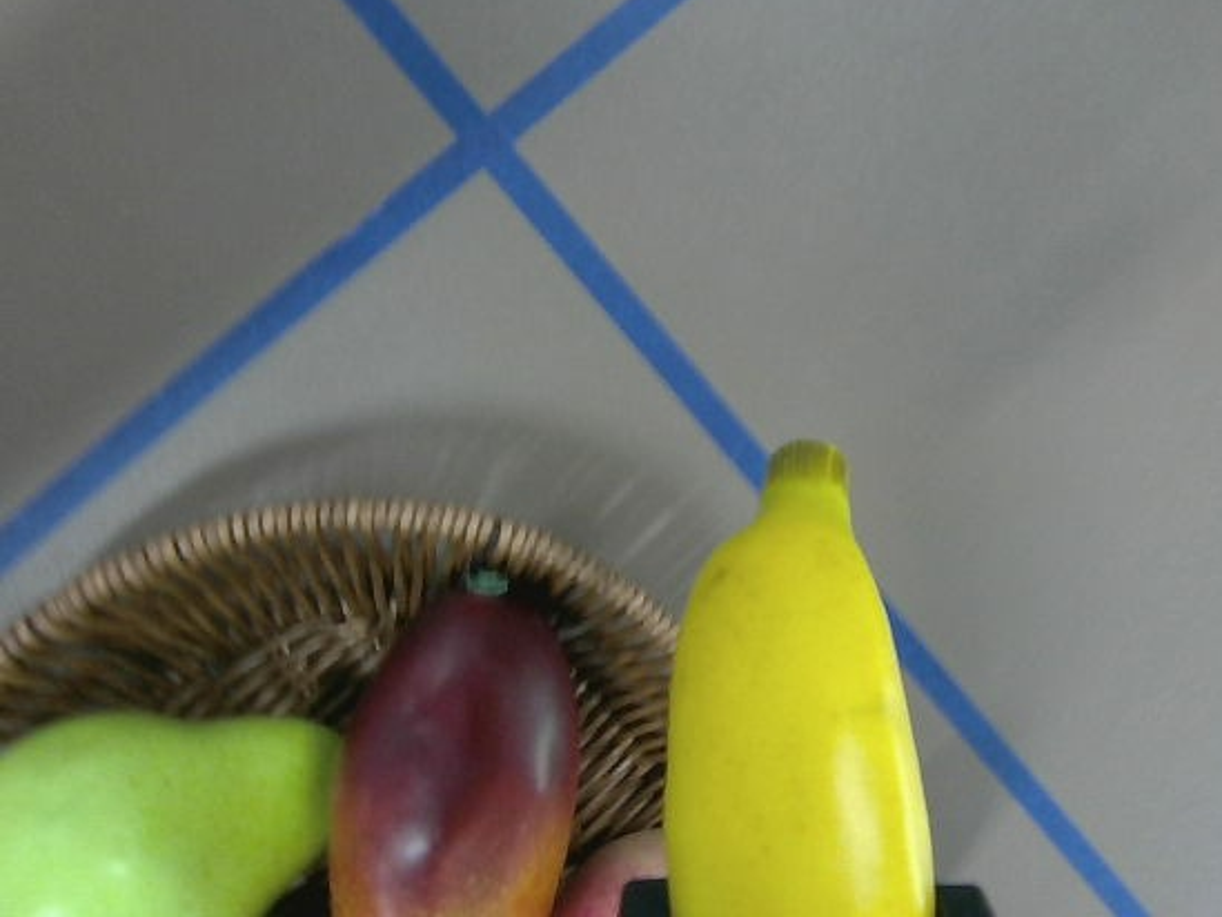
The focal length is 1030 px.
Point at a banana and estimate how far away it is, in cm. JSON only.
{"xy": [793, 795], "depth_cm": 13.4}
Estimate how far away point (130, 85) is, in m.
0.261
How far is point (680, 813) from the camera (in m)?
0.143
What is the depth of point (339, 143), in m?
0.274
